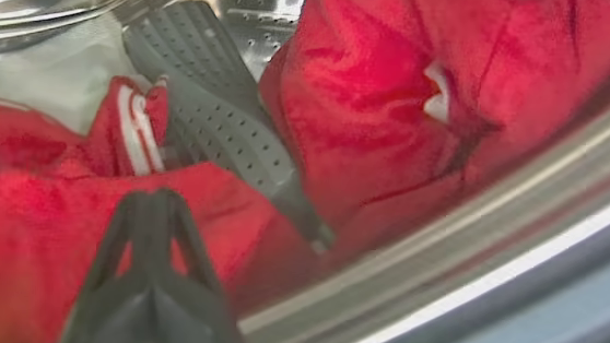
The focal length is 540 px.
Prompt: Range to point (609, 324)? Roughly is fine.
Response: around 15 cm

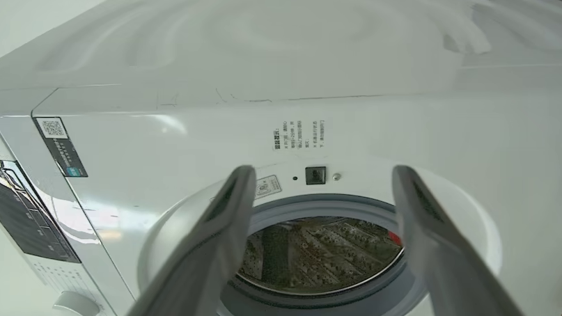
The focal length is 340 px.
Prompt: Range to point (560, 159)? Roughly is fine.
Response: around 33 cm

